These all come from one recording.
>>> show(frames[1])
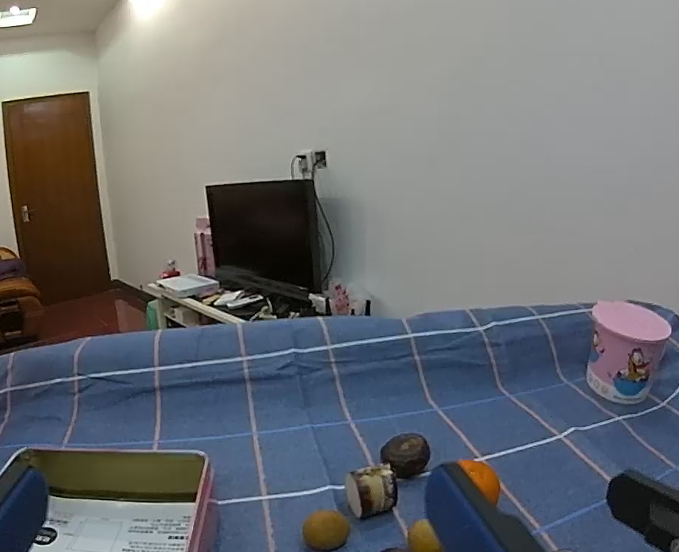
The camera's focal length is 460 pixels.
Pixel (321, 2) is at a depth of 1.6 meters.
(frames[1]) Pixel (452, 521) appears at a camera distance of 0.1 meters.
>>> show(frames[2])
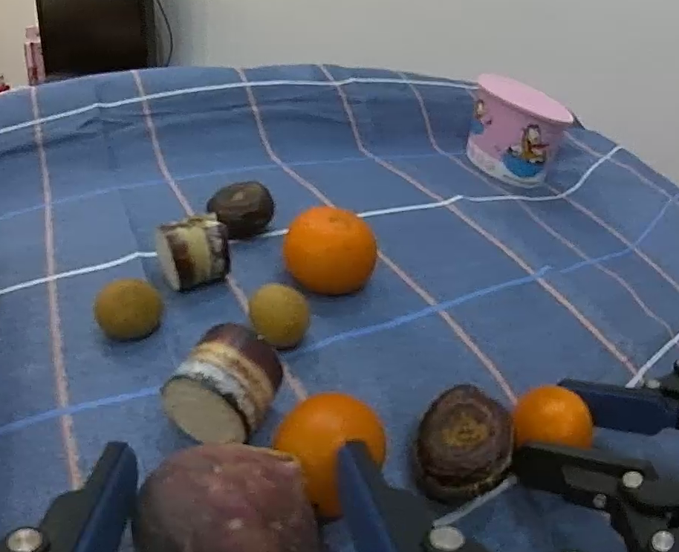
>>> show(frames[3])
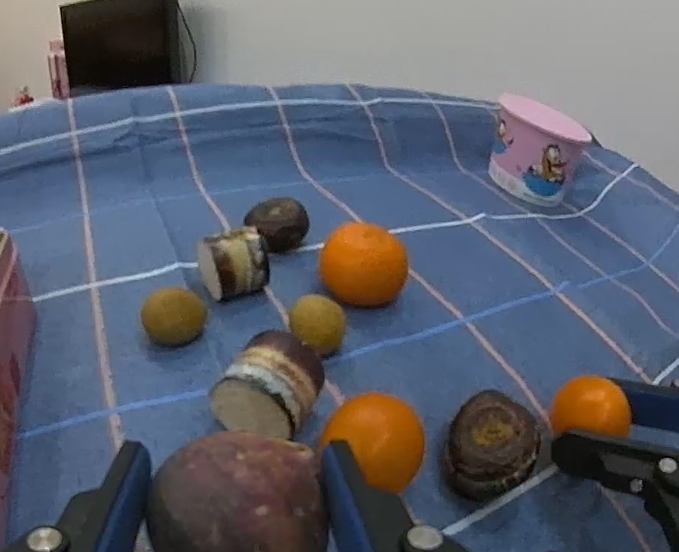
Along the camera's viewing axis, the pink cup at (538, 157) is 0.4 meters out.
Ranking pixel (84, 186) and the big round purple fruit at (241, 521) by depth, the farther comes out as pixel (84, 186).
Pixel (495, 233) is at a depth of 0.3 meters.
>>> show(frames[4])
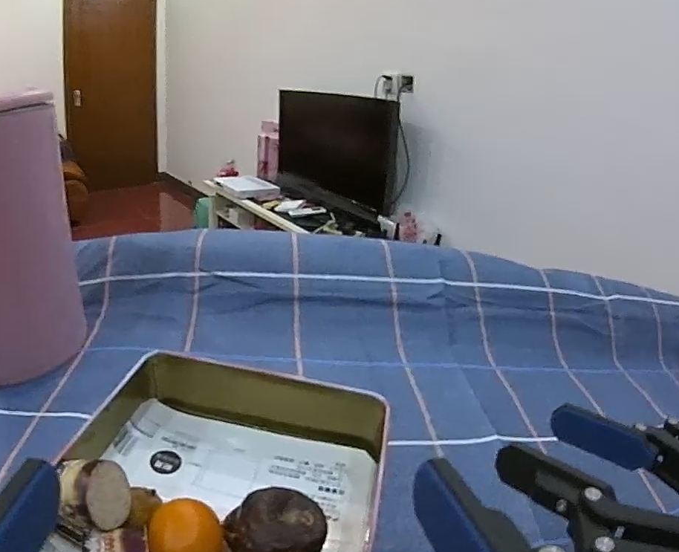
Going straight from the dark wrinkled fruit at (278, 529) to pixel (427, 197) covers 1.6 meters.
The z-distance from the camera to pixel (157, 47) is 3.8 meters.
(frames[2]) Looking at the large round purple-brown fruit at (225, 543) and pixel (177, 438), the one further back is pixel (177, 438).
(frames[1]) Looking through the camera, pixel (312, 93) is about 1.8 meters away.
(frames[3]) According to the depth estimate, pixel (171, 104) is 0.4 meters from the camera.
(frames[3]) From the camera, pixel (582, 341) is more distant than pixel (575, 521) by 0.1 meters.
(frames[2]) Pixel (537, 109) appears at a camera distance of 0.4 meters.
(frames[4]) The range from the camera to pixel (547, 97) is 1.2 meters.
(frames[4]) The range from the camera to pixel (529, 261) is 1.4 meters.
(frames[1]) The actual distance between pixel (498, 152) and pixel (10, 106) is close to 4.2 meters.
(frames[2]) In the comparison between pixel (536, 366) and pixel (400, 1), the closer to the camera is pixel (536, 366).
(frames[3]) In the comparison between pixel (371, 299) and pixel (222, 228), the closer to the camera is pixel (371, 299).
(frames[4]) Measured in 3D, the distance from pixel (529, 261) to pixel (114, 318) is 1.3 meters.
